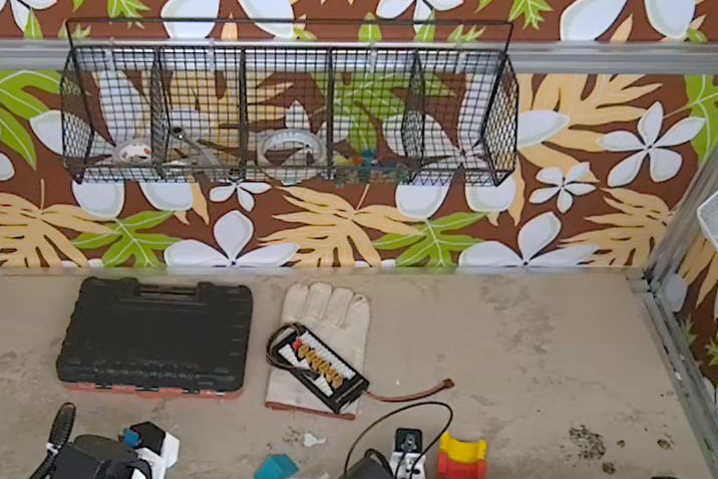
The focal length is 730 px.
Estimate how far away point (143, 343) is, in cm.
107.8
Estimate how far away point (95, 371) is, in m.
1.04
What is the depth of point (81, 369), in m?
1.04
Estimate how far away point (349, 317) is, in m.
1.15
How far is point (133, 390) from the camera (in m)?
1.04
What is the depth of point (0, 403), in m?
1.08
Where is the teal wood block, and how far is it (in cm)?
(270, 474), 97.7 cm
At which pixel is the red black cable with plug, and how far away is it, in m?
(448, 383), 1.084 m
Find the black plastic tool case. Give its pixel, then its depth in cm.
(121, 334), 109.4 cm
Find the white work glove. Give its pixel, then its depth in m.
(338, 315), 1.153 m
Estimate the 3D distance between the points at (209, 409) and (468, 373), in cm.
39.1
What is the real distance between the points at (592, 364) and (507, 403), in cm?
15.8
